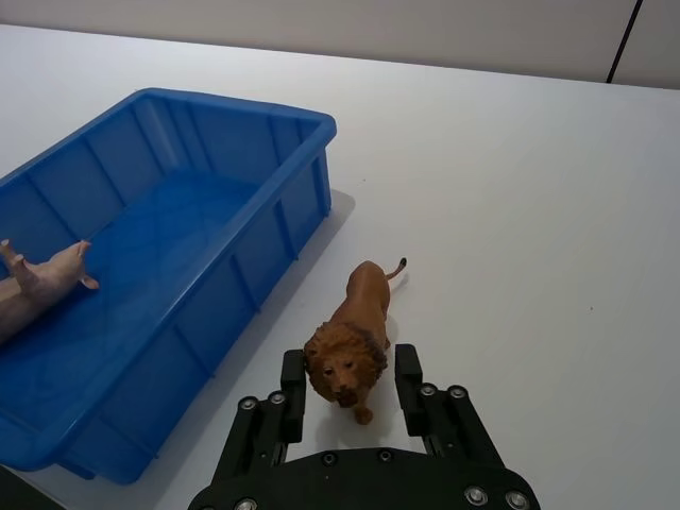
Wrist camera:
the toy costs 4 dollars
Which one is closer up, the surface at column 124, row 361 or the surface at column 284, row 222? The surface at column 124, row 361.
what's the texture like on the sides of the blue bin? smooth plastic with raised ribs
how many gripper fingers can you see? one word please two
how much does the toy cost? the toy costs 4 dollars.
I'm trying to tell which is farther from the camera, the pink pig @ column 37, row 278 or the white tabletop @ column 510, row 213. The white tabletop.
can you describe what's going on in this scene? a black gripper is reaching toward a toy lion standing on a white surface, with a finger on either side of it. to the left there's a blue plastic bin with a pink toy pig lying inside.
What's the z-distance of the blue box @ column 303, row 203 from the camera? 28 centimetres.
What's the spatial distance between the white tabletop @ column 510, row 213 and the surface at column 388, row 208? 9 centimetres.
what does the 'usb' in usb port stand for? universal serial bus
